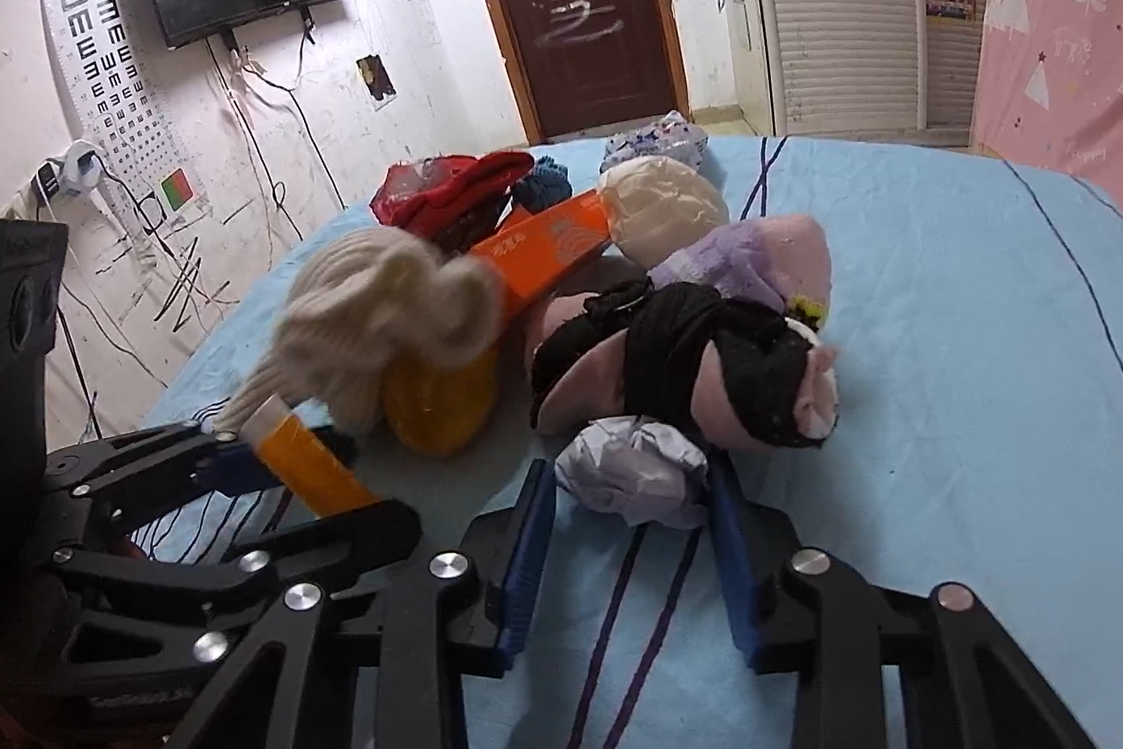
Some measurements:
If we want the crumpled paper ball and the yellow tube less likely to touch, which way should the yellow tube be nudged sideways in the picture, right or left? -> Left.
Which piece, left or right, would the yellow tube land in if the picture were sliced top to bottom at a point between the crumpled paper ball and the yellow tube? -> Left.
